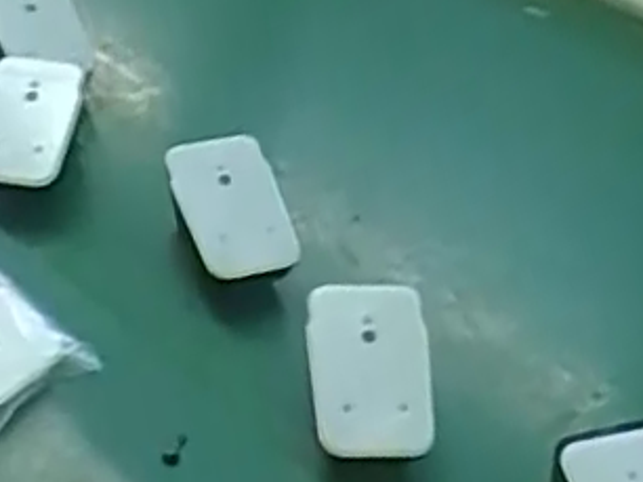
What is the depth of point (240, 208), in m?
0.51
